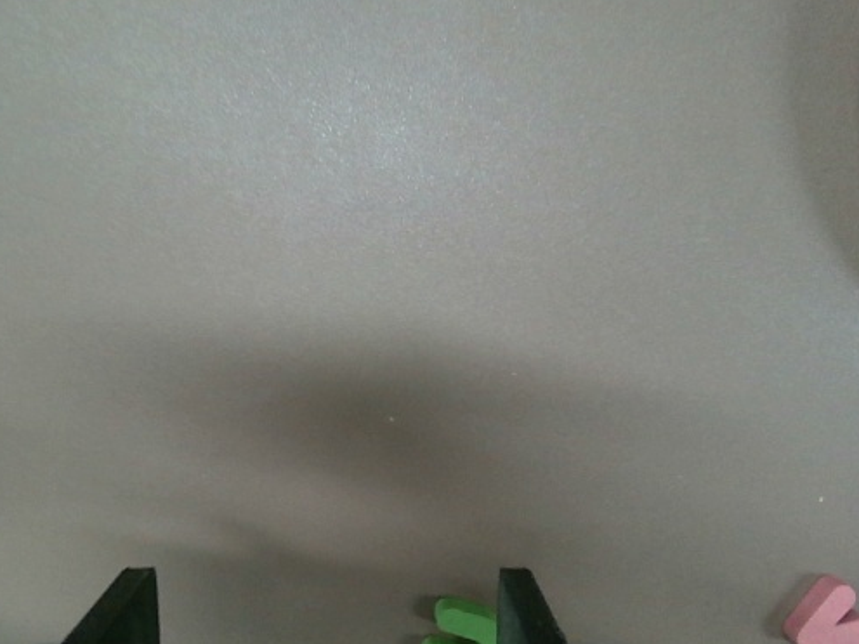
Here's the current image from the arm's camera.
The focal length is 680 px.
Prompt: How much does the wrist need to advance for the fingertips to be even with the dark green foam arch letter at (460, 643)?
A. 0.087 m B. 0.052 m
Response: B

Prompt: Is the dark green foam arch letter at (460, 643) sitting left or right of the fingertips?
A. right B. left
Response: A

